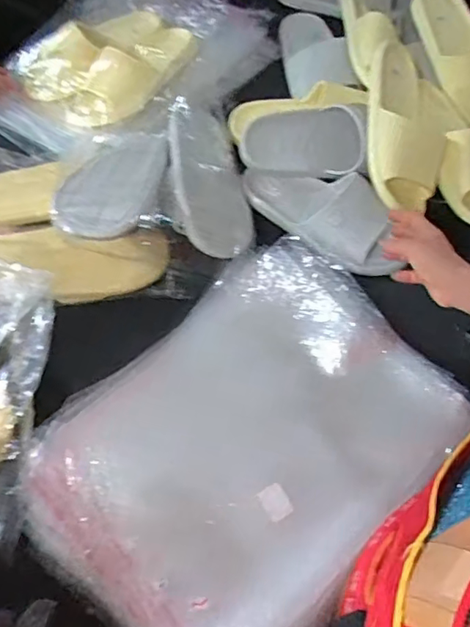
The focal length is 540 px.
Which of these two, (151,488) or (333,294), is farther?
(333,294)

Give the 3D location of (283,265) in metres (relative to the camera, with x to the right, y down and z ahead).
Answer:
(0.059, -0.058, 0.651)

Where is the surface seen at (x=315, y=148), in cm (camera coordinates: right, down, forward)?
(12.0, -24.4, 79.2)

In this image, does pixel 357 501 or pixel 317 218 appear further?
pixel 317 218

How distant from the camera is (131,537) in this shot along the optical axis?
546mm

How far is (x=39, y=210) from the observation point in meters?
0.727

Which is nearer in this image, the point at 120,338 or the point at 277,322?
the point at 277,322

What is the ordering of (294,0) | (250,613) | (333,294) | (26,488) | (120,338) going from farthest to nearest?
(294,0) → (120,338) → (333,294) → (26,488) → (250,613)

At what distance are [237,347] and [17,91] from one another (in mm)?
613

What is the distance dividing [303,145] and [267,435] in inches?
17.11

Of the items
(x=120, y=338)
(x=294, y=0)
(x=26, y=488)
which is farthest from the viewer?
(x=294, y=0)

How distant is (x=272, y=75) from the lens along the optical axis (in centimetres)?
91.6

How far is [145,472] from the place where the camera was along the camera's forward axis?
0.574 metres

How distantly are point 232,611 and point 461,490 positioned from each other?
0.317 meters

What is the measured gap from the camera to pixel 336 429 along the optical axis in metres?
0.596

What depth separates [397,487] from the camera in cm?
55.1

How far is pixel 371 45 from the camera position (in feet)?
2.501

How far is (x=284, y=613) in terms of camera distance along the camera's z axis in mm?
493

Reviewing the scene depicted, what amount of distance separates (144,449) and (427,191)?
494mm

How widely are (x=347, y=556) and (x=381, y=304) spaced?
1.080ft

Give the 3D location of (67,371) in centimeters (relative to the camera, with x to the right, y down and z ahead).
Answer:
(-21.2, 7.5, 70.3)

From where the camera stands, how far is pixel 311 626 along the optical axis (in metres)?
0.495

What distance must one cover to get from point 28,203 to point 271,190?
33.2 centimetres
